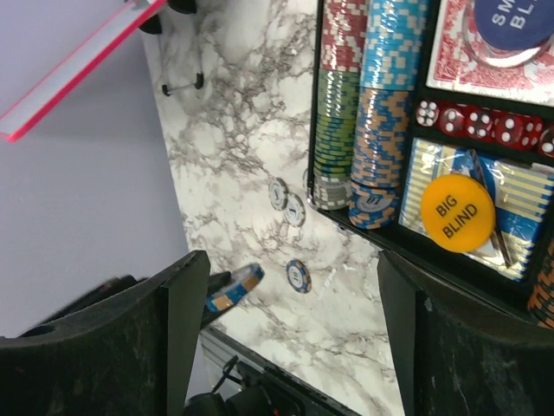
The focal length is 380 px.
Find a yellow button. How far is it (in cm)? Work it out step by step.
Position in the image: (458, 207)
Edges: (457, 174), (457, 251)
Span in pixels = 251 - 174 = 77 px
True span: about 4.7 cm
Depth = focal length * true span / span in pixels = 380 * 4.7 / 77 = 23.2 cm
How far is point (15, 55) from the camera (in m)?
0.644
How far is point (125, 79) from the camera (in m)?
0.745
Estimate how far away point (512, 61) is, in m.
0.194
